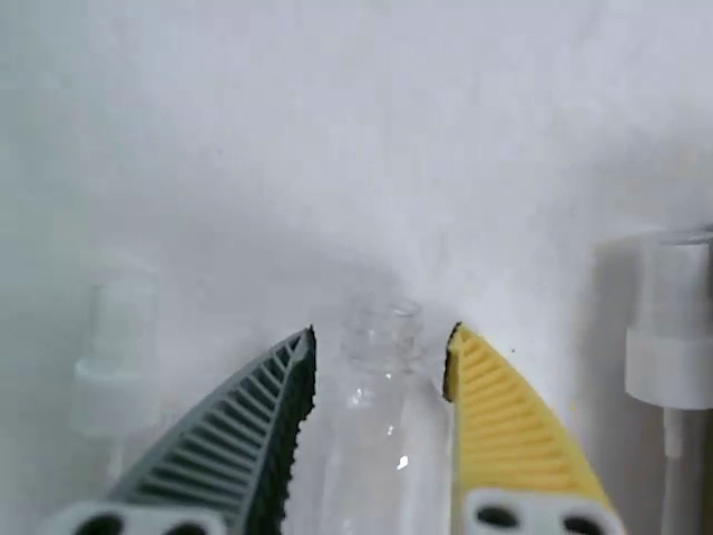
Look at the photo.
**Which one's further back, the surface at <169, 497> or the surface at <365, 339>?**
the surface at <365, 339>

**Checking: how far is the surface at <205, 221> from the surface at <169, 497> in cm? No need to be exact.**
Roughly 7 cm in a straight line.

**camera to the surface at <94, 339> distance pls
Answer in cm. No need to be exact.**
13 cm.

